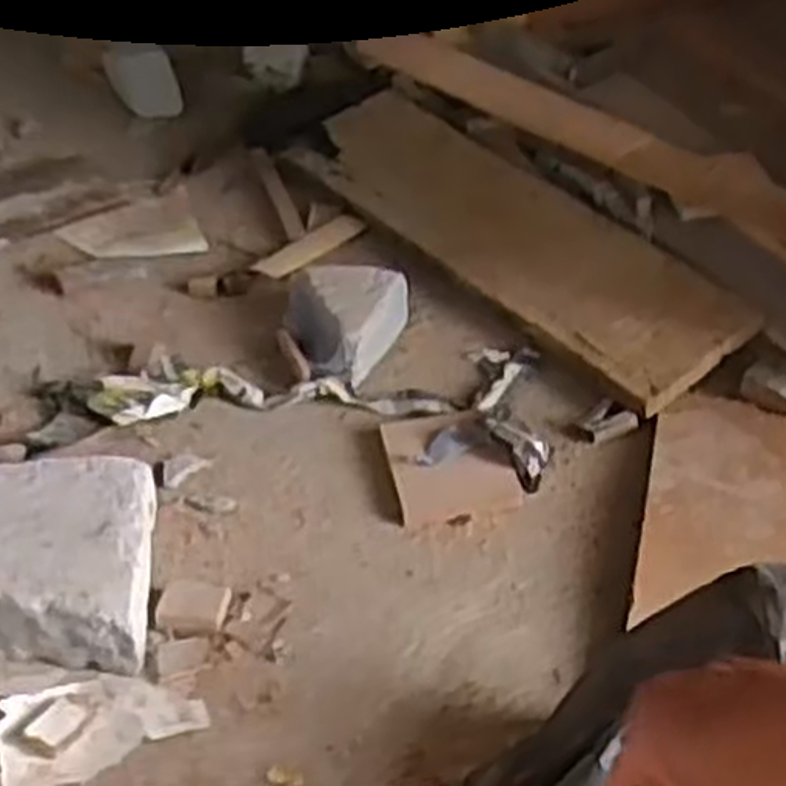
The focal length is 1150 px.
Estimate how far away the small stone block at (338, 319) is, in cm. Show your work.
Opposite edges: (283, 320), (408, 320)
Actual size ~ 13.3 cm
Size in pixels = 408 - 283 = 125 px
Depth = focal length * actual size / size in pixels = 1150 * 13.3 / 125 = 122.4 cm
